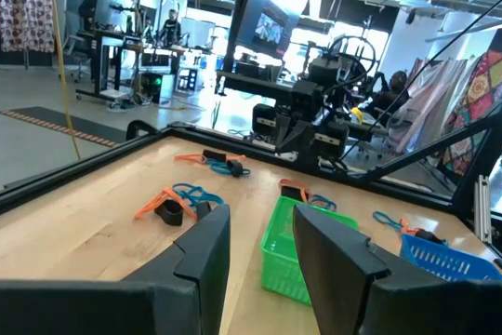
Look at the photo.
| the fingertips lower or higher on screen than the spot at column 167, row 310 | Higher |
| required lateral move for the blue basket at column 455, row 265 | Right |
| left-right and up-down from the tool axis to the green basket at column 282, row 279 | Right: 41 millimetres; down: 165 millimetres |
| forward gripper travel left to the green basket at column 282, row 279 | 168 millimetres |
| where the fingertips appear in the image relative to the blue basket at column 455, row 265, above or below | Above |
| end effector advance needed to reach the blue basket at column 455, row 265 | 239 millimetres |
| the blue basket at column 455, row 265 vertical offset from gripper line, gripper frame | Down: 202 millimetres |
